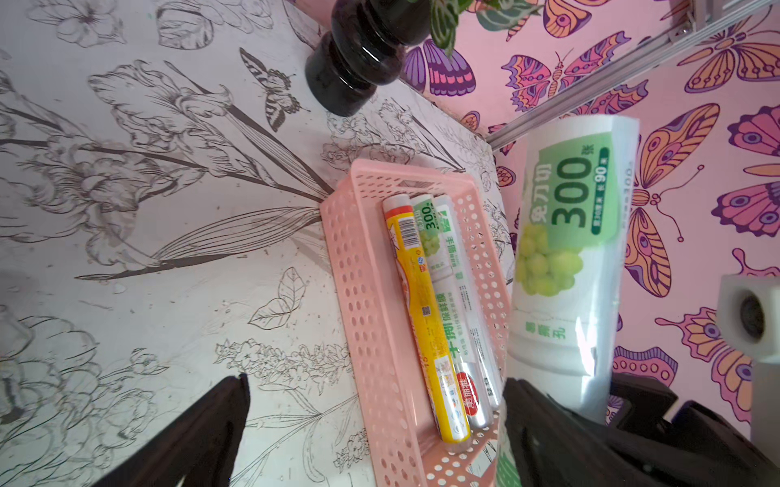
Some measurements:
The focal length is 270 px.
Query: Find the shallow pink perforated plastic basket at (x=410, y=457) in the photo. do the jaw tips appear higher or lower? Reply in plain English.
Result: In the photo, the jaw tips appear higher than the shallow pink perforated plastic basket at (x=410, y=457).
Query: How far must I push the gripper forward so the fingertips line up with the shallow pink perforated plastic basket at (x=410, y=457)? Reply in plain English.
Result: Depth-wise, along the approach, the shallow pink perforated plastic basket at (x=410, y=457) lies in front of the fingers by 0.071 m.
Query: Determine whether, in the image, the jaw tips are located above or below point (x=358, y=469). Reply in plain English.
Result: In the image, the jaw tips are above point (x=358, y=469).
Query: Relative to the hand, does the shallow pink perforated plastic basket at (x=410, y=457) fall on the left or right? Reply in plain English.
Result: With the gripper as reference, the shallow pink perforated plastic basket at (x=410, y=457) sits to the right.
